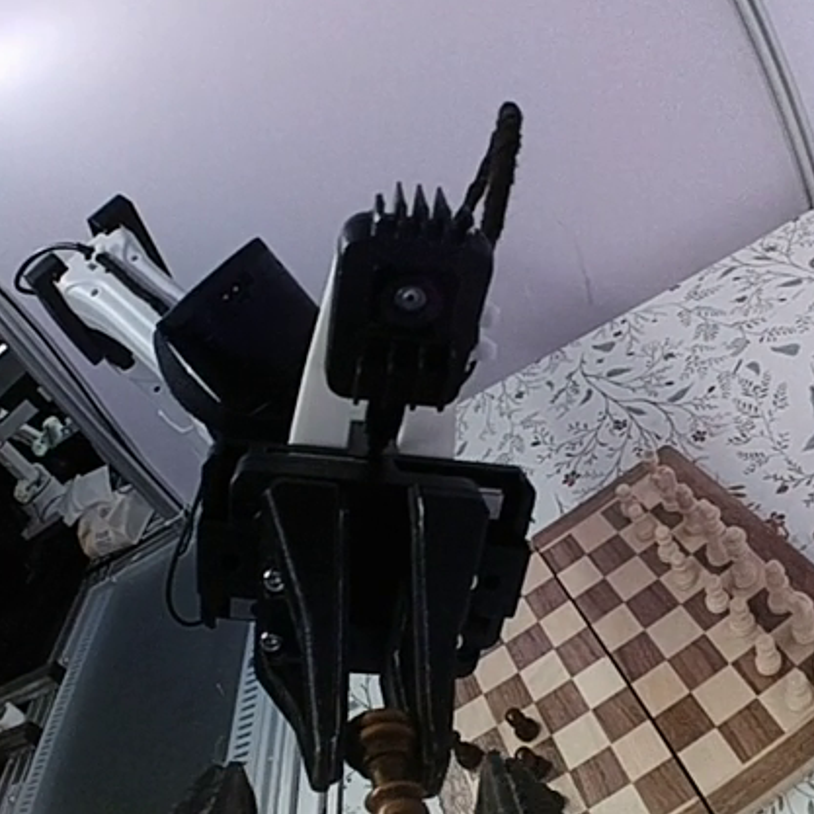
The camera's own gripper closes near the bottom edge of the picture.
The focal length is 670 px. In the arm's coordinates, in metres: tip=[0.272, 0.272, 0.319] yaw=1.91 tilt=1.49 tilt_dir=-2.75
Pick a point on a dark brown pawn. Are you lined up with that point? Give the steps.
Dark brown pawn: pixel (389, 736)
Where the gripper would land, going straight down: below the picture
Offset right in the picture ≈ -0.006 m
Offset up in the picture ≈ 0.024 m
Picture right, in the arm's axes = (cos(yaw), sin(yaw)) = (cos(1.91), sin(1.91)) = (-0.333, 0.943)
Picture up, in the arm's axes = (-sin(yaw), cos(yaw)) = (-0.943, -0.333)
Move = offset right × picture right + offset up × picture up = -0.006 × (-0.333, 0.943) + 0.024 × (-0.943, -0.333) = (-0.021, -0.014) m
New position = tip + move = (0.272, 0.272) + (-0.021, -0.014) = (0.251, 0.258) m
Distance to move = √((-0.021)² + (-0.014)²) = 0.025 m
Lined up (within 0.02 m)? 0.025 ≥ 0.02, so no
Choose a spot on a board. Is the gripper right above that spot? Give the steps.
Board: pixel (666, 736)
Where the gripper would land, going straight down: below the picture
Offset right in the picture ≈ 0.036 m
Offset up in the picture ≈ 0.146 m
Picture right, in the arm's axes = (cos(yaw), sin(yaw)) = (cos(1.91), sin(1.91)) = (-0.333, 0.943)
Picture up, in the arm's axes = (-sin(yaw), cos(yaw)) = (-0.943, -0.333)
Move = offset right × picture right + offset up × picture up = 0.036 × (-0.333, 0.943) + 0.146 × (-0.943, -0.333) = (-0.150, -0.015) m
New position = tip + move = (0.272, 0.272) + (-0.150, -0.015) = (0.122, 0.257) m
Distance to move = √((-0.150)² + (-0.015)²) = 0.151 m
Lined up (within 0.02 m)? 0.151 ≥ 0.02, so no
